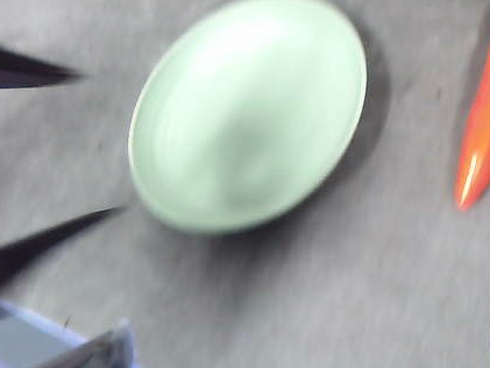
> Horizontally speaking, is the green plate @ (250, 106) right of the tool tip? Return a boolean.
False
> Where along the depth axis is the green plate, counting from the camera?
Approximately 42.7cm.
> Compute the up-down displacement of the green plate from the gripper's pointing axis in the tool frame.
Up 1.8cm.
